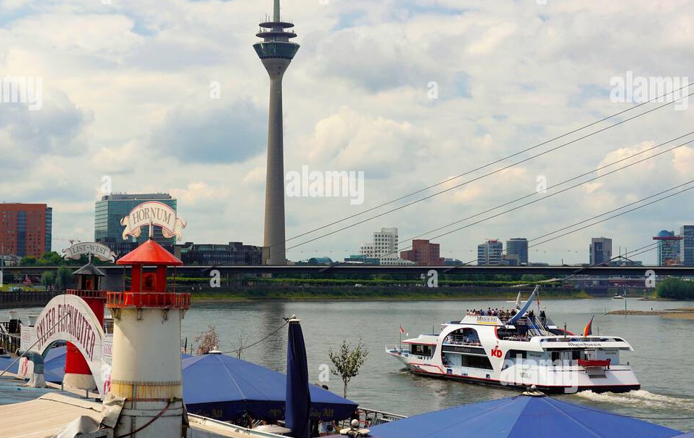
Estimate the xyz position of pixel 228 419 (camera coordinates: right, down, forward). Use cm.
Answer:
(-257, 436, 2018)

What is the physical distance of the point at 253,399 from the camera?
19956mm

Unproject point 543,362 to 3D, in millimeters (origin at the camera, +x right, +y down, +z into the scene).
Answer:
(9485, 6916, 45205)

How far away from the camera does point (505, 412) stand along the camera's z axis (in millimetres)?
15880

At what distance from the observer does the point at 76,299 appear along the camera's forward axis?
17.9 meters

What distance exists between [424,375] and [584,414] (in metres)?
36.4

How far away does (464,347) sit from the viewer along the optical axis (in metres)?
49.9

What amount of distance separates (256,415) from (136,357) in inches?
265

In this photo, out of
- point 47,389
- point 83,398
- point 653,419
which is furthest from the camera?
point 653,419

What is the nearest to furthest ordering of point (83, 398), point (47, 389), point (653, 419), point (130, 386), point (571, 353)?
point (130, 386)
point (83, 398)
point (47, 389)
point (653, 419)
point (571, 353)

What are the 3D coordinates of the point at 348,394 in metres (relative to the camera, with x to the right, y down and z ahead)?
(0.06, 8.07, 42.73)

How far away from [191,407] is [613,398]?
28.0 metres

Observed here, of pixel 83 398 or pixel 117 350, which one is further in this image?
pixel 83 398

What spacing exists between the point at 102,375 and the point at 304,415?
3.65 metres

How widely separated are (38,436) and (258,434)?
3.80 m

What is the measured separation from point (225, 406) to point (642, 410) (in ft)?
79.7

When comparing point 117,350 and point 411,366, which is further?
point 411,366

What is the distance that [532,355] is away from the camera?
45.8 metres

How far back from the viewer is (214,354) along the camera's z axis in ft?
73.0

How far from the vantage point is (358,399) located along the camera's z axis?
135ft

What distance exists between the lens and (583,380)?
4418 cm

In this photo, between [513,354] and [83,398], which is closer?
[83,398]

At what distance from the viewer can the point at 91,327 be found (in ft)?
56.3
